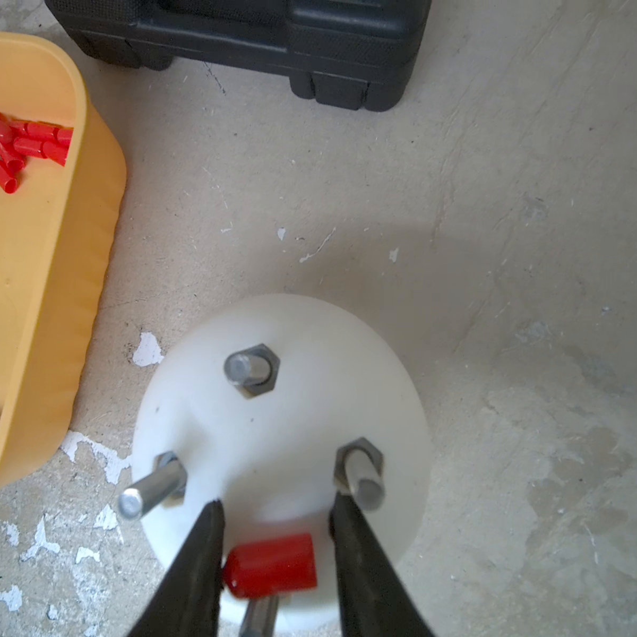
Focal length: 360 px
lateral delta fingertips to the protruding screw near (261, 611)
=> Left 4 mm
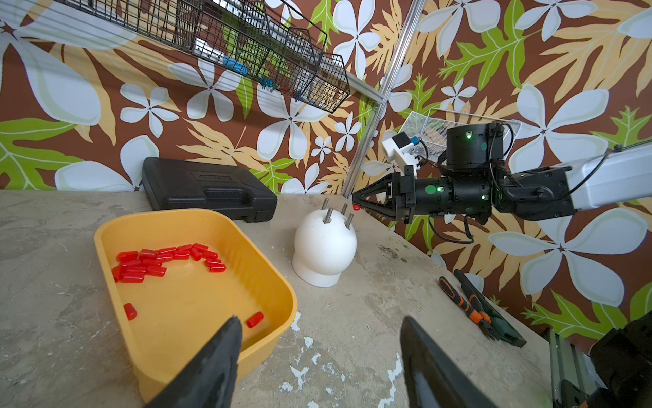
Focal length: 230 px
lateral delta fingertips to the black case near (222, 189)
=> Left 210 mm
